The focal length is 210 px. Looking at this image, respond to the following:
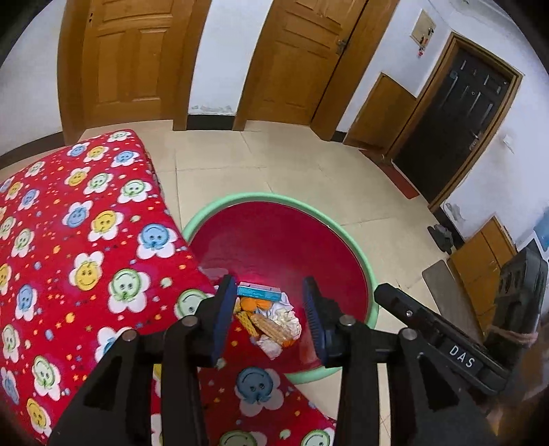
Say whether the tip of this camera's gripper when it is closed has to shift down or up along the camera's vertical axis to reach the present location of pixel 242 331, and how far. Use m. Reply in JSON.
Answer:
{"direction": "down", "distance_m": 0.044}

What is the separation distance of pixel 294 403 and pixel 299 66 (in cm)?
197.6

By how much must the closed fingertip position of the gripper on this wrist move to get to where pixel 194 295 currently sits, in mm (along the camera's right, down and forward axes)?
(-60, 18, 18)

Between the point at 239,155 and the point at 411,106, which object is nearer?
the point at 239,155

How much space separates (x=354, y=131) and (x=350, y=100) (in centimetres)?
40.8

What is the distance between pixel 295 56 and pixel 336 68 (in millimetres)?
451

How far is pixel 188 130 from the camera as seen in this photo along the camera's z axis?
131.9cm

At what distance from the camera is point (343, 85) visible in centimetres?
150.8

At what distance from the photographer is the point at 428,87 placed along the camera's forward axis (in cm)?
146.7

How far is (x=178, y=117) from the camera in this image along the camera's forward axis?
1.216 meters

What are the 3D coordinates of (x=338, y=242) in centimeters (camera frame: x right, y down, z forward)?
(9.7, 2.2, 29.8)

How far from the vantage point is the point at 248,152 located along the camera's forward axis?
4.404ft

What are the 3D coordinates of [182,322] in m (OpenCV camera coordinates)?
(-0.036, 0.038, 0.072)

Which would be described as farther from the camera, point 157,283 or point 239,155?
point 239,155

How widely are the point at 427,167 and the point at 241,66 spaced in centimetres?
215.1

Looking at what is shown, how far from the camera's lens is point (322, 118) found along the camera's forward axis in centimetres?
182.8

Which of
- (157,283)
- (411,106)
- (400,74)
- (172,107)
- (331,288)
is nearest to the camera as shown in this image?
(157,283)

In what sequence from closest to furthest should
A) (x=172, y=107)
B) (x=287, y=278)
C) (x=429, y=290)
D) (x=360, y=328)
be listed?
1. (x=360, y=328)
2. (x=287, y=278)
3. (x=429, y=290)
4. (x=172, y=107)

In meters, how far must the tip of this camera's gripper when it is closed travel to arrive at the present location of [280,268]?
0.282

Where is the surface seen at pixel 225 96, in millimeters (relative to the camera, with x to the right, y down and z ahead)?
(-321, -900, 1231)

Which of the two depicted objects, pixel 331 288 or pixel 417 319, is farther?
pixel 331 288

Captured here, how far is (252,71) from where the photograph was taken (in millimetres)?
1133

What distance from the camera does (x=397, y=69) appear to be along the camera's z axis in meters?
1.334

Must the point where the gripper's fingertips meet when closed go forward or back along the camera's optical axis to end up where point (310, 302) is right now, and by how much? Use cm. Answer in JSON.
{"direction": "back", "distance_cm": 3.4}

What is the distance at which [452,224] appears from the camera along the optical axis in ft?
5.222

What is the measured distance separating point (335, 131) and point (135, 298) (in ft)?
6.920

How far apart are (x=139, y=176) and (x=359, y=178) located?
168.6 centimetres
